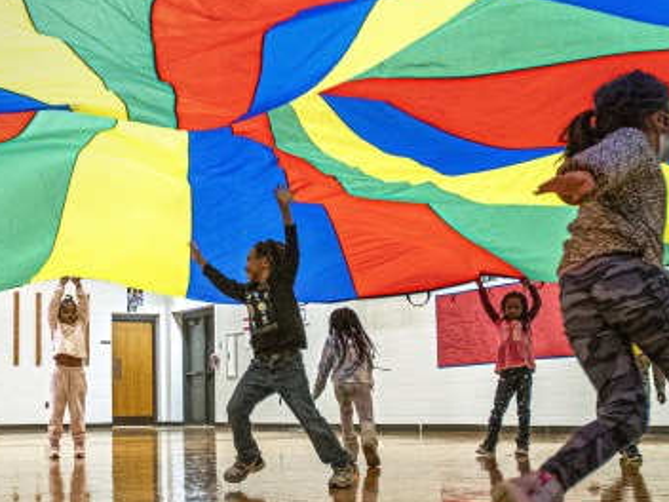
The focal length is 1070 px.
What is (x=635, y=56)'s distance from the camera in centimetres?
393

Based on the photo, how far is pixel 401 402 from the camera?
13796 millimetres

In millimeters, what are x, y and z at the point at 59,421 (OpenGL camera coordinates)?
(-2052, -1271, -7974)

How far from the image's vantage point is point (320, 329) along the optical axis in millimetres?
15493

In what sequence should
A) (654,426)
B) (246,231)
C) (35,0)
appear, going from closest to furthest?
(35,0)
(246,231)
(654,426)

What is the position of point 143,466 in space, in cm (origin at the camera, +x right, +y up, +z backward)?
(-128, -144, -713)

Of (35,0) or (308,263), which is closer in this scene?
(35,0)

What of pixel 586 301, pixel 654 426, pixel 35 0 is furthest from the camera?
pixel 654 426

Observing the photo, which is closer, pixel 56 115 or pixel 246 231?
pixel 56 115

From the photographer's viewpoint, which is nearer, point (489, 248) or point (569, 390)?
point (489, 248)

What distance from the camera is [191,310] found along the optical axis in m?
18.9

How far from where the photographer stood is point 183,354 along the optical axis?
19.4m

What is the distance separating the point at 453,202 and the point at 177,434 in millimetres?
9189

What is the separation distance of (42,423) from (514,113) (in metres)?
15.1

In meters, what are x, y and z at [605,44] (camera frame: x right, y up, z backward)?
(0.97, 0.74, -3.81)

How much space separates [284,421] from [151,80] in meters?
13.0

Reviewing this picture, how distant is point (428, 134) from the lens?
4594 millimetres

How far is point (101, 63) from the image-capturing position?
3.47m

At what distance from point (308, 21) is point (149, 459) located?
17.8ft

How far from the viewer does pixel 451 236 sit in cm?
623

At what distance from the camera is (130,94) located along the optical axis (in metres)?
3.74

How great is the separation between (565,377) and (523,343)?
413 cm

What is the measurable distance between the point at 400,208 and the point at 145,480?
6.78 feet
